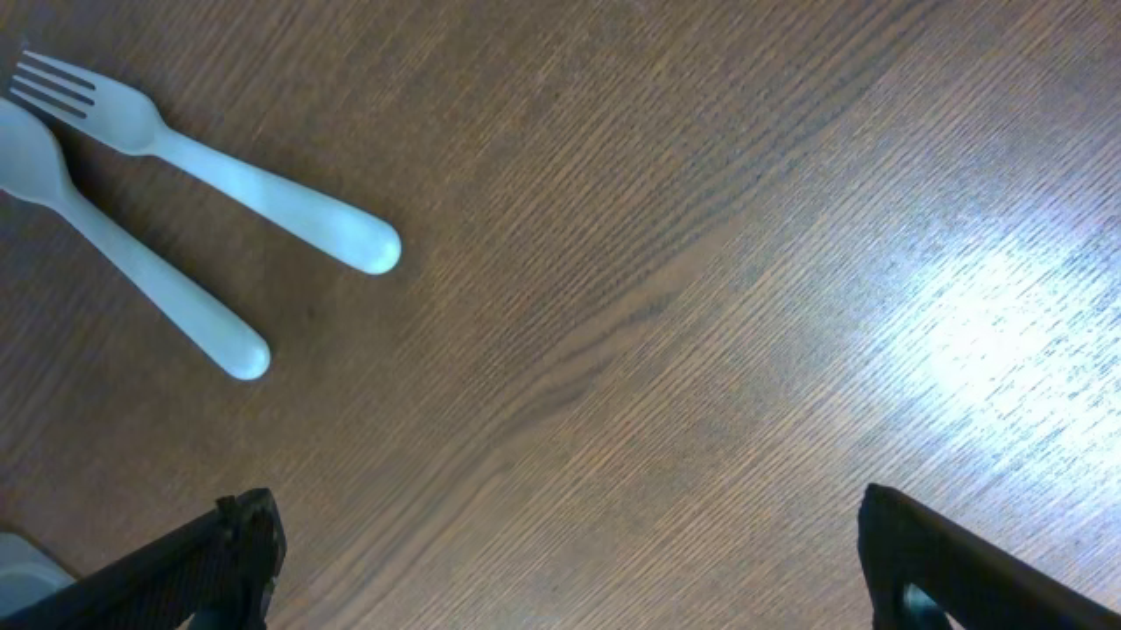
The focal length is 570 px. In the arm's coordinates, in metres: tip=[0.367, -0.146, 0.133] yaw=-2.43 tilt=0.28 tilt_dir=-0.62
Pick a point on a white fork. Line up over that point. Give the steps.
White fork: at (352, 235)
Going straight down, the gripper lands at: (580, 345)
Gap right in the picture ≈ -0.090 m
Gap up in the picture ≈ 0.044 m
Picture right, in the arm's axes = (cos(yaw), sin(yaw)) = (cos(-2.43), sin(-2.43)) = (-0.757, -0.653)
Picture up, in the arm's axes = (-sin(yaw), cos(yaw)) = (0.653, -0.757)
Move = gap right × picture right + gap up × picture up = -0.090 × (-0.757, -0.653) + 0.044 × (0.653, -0.757) = (0.097, 0.025) m
Target = tip + move = (0.367, -0.146) + (0.097, 0.025) = (0.464, -0.121) m
Length of the move = √(0.097² + 0.025²) = 0.100 m
Lined up already (within 0.02 m)? 0.100 ≥ 0.02, so no
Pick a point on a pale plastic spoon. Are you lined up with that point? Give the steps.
Pale plastic spoon: at (32, 167)
Going straight down, the gripper lands at: (580, 345)
Gap right in the picture ≈ -0.222 m
Gap up in the picture ≈ 0.071 m
Picture right, in the arm's axes = (cos(yaw), sin(yaw)) = (cos(-2.43), sin(-2.43)) = (-0.757, -0.653)
Picture up, in the arm's axes = (-sin(yaw), cos(yaw)) = (0.653, -0.757)
Move = gap right × picture right + gap up × picture up = -0.222 × (-0.757, -0.653) + 0.071 × (0.653, -0.757) = (0.214, 0.091) m
Target = tip + move = (0.367, -0.146) + (0.214, 0.091) = (0.581, -0.055) m
Length of the move = √(0.214² + 0.091²) = 0.233 m
Lined up (within 0.02 m)? 0.233 ≥ 0.02, so no
